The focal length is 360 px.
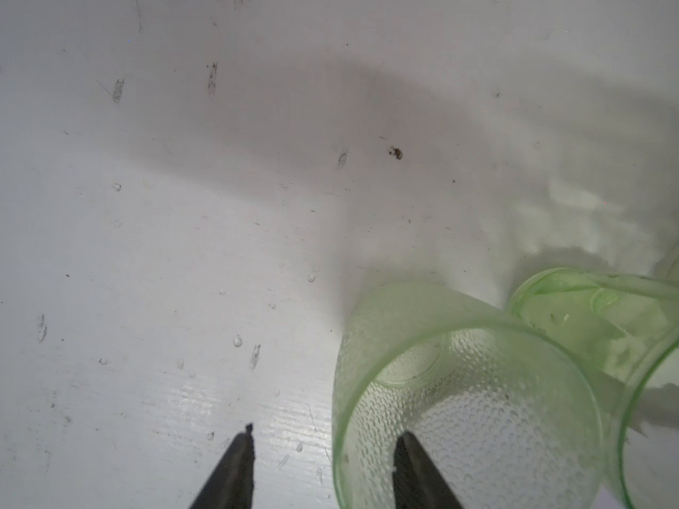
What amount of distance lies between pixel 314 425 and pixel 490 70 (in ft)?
0.563

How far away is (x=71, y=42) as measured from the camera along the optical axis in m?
0.139

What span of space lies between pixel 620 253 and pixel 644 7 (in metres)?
0.099

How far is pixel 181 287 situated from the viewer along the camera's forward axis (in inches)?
6.31

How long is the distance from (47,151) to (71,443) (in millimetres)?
129

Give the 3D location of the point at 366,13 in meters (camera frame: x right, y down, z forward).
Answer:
(0.010, -0.093, 0.147)

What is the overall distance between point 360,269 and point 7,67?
166 millimetres

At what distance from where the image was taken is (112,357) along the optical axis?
0.164m

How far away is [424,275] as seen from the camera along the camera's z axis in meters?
0.169

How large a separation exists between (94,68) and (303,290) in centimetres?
12.3

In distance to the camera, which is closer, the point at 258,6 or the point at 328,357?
the point at 258,6

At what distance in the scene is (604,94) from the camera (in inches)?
6.31

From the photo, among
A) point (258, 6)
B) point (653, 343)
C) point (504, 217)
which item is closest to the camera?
point (653, 343)

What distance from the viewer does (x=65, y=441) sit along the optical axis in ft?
0.556

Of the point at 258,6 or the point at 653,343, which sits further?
the point at 258,6

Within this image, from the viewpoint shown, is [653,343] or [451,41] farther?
[451,41]

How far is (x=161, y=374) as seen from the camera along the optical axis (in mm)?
167

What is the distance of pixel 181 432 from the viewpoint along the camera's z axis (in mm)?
174

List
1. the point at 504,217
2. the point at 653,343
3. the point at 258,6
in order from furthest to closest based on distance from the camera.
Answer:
the point at 504,217, the point at 258,6, the point at 653,343

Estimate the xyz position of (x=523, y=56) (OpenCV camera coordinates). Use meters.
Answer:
(0.077, -0.078, 0.155)

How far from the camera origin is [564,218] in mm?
170

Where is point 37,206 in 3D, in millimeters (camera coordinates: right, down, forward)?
(-131, -19, 149)

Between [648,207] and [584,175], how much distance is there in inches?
1.35
